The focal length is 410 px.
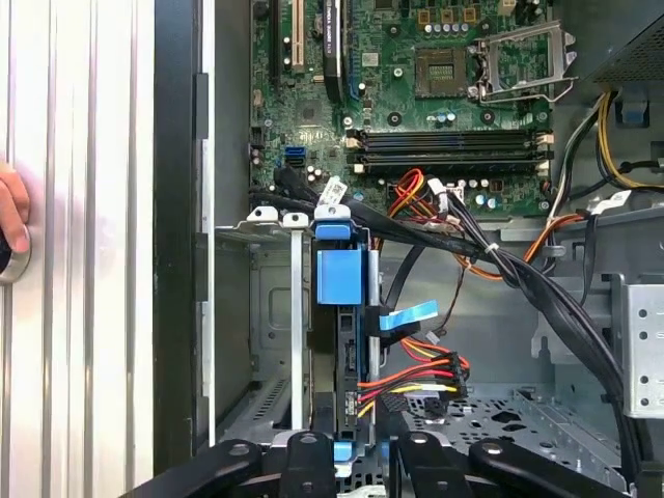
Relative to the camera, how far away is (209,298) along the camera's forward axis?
0.633 ft

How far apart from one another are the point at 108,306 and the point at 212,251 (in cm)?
23.6

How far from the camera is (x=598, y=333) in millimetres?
230

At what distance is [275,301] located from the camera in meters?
0.358

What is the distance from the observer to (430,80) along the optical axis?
337 millimetres

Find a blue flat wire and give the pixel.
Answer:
[409, 315]

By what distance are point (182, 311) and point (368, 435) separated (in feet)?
0.362

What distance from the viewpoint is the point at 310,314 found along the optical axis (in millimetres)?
207

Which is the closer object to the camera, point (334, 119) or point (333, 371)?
point (333, 371)

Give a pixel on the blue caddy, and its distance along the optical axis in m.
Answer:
[340,272], 0.199 m

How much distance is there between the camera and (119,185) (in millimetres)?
374

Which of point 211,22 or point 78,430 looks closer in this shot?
point 211,22

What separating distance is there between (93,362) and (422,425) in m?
0.294

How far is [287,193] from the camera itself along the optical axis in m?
0.318

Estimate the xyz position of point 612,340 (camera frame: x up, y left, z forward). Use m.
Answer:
(-0.069, -0.224, 0.322)

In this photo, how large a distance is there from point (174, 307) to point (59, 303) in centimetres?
26.0

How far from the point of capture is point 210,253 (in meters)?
0.193

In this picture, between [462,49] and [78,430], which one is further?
[78,430]

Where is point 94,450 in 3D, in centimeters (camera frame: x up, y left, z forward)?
(-17.9, 21.3, 37.0)
